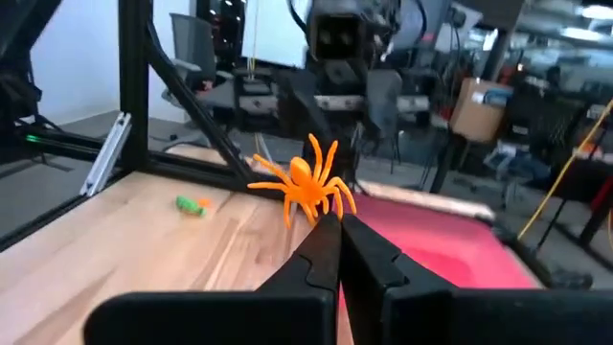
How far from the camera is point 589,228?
2.616 meters

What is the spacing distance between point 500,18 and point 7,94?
146.80 inches

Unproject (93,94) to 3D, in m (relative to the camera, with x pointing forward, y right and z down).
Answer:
(2.953, -2.105, -0.748)

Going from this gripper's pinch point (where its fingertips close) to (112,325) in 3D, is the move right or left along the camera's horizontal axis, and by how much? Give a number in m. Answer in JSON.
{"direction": "left", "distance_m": 0.034}

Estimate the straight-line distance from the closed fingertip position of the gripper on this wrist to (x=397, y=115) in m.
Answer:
0.211

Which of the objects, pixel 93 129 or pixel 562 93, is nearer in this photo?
pixel 562 93

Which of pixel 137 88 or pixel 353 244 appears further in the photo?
pixel 137 88

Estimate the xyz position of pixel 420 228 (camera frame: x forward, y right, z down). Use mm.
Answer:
(529, 183, 96)

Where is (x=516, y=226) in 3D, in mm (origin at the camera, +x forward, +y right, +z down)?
(2710, 1794, 477)

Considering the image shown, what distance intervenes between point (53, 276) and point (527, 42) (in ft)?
13.840

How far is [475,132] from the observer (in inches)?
81.60

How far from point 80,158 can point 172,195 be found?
20.6 cm

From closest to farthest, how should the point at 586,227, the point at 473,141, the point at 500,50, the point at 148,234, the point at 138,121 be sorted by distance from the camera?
the point at 148,234
the point at 138,121
the point at 473,141
the point at 586,227
the point at 500,50

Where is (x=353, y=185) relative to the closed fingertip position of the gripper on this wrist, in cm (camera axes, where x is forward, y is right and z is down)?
(52.8, 7.4, 0.8)

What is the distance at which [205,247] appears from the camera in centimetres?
42.1

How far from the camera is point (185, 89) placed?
53.5 cm

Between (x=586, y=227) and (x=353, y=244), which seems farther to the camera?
(x=586, y=227)

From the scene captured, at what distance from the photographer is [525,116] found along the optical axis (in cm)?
189.3

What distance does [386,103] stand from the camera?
260mm

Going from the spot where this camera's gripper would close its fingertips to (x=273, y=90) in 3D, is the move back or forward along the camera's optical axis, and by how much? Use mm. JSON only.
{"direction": "forward", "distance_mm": 166}

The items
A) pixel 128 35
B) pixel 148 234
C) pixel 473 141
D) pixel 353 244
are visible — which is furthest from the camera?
pixel 473 141

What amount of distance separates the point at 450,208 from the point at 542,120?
5.526ft

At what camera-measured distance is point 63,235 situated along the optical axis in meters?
0.387

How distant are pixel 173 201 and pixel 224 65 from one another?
10.050 feet

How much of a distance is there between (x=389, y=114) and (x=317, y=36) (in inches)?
3.69

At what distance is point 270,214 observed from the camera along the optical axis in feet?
1.764

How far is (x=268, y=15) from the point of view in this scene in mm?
2746
